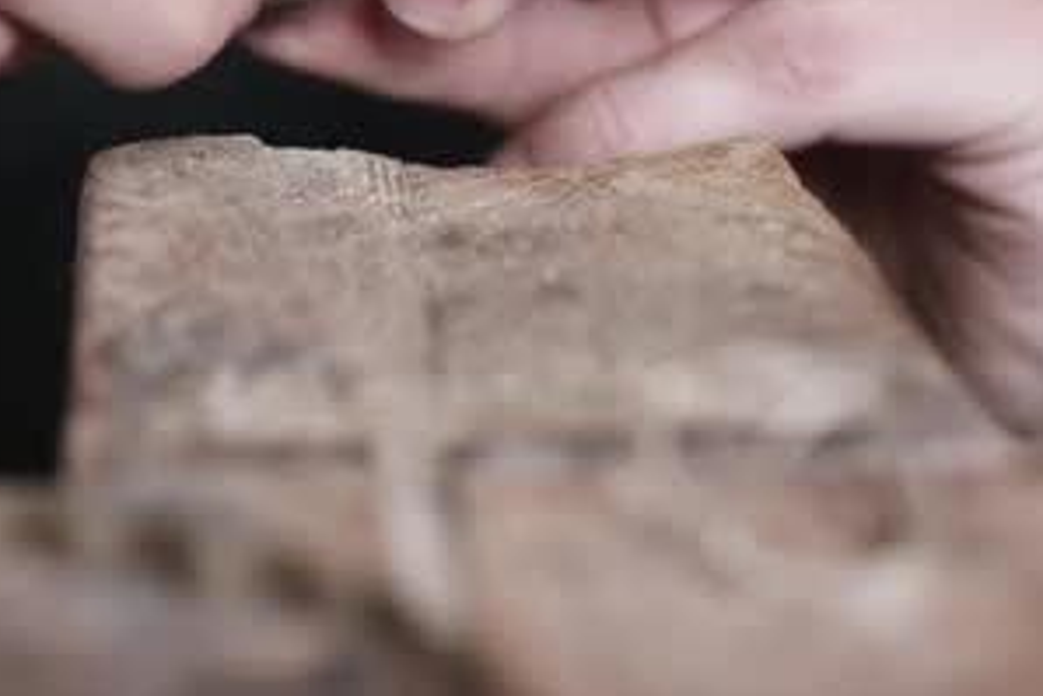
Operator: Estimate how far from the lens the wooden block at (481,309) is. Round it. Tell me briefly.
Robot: The wooden block at (481,309) sits about 24 centimetres away.
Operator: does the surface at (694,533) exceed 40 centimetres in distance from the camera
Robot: No
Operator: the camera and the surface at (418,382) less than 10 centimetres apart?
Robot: No
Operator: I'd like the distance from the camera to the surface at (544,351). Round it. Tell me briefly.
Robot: That's 23 centimetres.
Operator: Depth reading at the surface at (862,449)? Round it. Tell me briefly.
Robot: Estimated at 22 centimetres.
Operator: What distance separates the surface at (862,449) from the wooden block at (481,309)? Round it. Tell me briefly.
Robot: Close to 3 centimetres.
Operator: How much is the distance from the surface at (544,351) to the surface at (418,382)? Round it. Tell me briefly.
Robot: The distance is about 1 centimetre.
